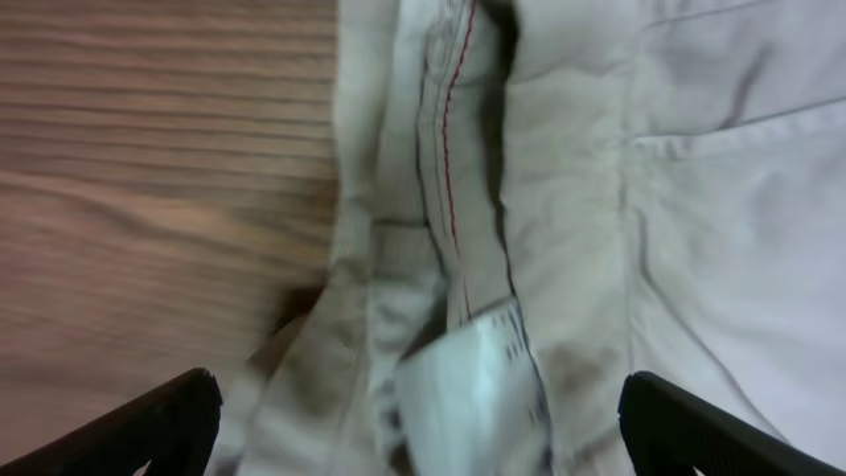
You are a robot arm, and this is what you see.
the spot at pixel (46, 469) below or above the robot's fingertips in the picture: below
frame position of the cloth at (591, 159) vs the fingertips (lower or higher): higher
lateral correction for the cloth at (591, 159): right
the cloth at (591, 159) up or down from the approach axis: up
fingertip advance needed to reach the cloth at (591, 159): 9cm
